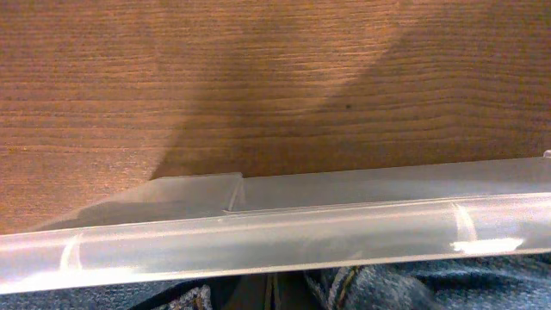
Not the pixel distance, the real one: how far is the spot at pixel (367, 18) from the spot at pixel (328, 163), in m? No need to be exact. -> About 0.09 m.
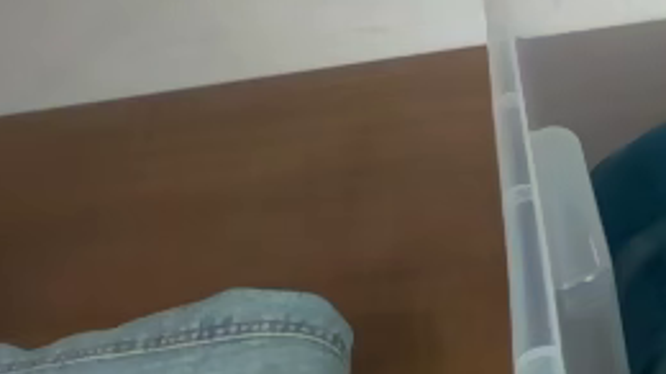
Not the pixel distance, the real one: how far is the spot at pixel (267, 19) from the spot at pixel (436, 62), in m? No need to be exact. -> About 0.13 m.
